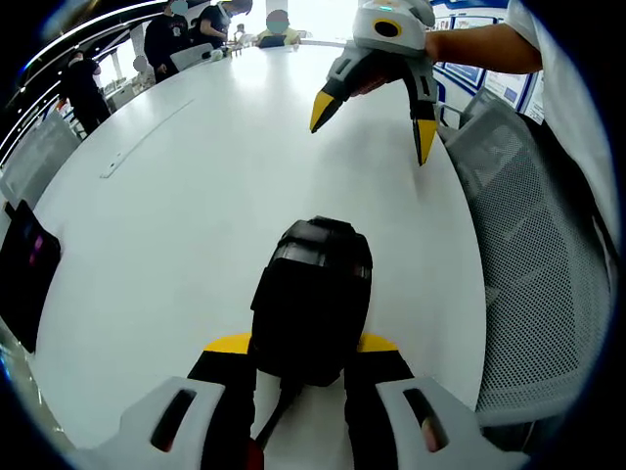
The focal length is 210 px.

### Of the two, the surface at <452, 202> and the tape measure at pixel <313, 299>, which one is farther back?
the surface at <452, 202>

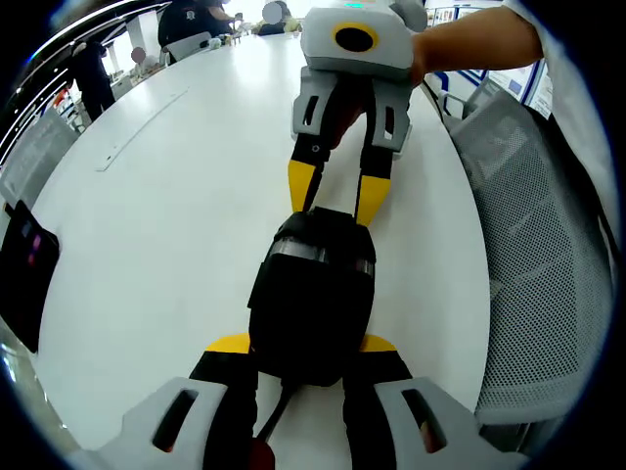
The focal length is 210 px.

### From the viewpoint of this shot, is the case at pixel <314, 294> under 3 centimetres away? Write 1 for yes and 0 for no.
0

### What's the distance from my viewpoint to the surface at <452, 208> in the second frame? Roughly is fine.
20 centimetres

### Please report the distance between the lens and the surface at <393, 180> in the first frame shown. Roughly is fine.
23 centimetres

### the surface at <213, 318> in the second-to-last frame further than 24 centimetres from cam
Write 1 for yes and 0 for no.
0

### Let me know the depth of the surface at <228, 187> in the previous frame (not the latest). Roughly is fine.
21 centimetres

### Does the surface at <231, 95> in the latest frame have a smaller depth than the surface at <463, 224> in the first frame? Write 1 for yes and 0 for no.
0

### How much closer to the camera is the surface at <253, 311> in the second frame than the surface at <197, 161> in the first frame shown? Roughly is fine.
18 centimetres

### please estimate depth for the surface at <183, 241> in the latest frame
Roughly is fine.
17 centimetres

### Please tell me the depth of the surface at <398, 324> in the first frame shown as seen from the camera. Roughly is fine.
14 centimetres

